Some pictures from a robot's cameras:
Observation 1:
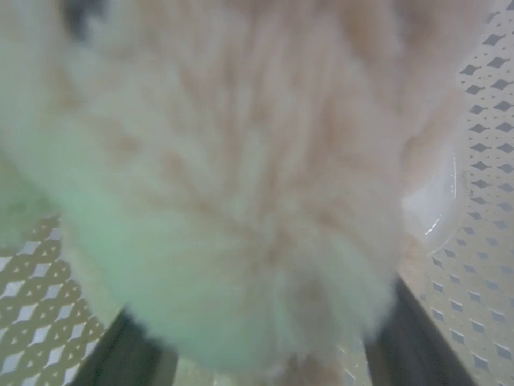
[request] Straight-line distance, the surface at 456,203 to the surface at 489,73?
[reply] 87 mm.
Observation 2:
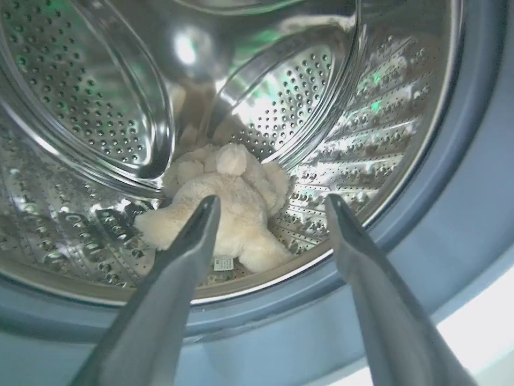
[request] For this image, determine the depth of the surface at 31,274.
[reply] 178 mm.
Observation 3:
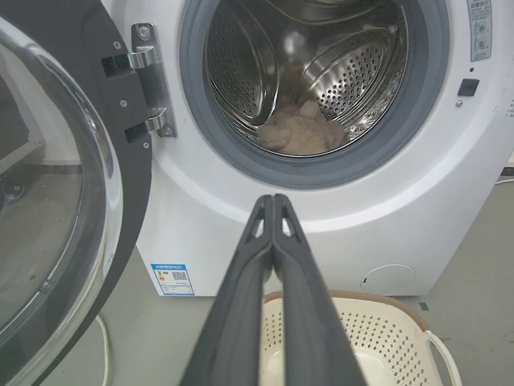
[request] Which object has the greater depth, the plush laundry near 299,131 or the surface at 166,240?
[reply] The plush laundry near 299,131.
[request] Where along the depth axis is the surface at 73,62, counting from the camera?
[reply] 239 mm.
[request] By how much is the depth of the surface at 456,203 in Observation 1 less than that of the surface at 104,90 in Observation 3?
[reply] 100 mm.
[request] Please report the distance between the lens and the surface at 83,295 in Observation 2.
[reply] 193 mm.
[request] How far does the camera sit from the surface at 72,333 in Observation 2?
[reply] 174 mm.
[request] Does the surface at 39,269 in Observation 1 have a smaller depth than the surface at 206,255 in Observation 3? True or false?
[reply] True.
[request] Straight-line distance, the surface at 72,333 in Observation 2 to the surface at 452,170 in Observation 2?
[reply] 268 mm.
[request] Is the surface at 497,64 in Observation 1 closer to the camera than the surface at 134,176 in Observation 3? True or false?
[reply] True.
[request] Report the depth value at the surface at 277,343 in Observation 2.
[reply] 207 mm.
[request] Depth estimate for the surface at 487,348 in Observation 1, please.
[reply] 115 mm.
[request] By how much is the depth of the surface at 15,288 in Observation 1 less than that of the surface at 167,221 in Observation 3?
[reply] 348 mm.
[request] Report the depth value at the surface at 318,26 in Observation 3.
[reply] 594 mm.
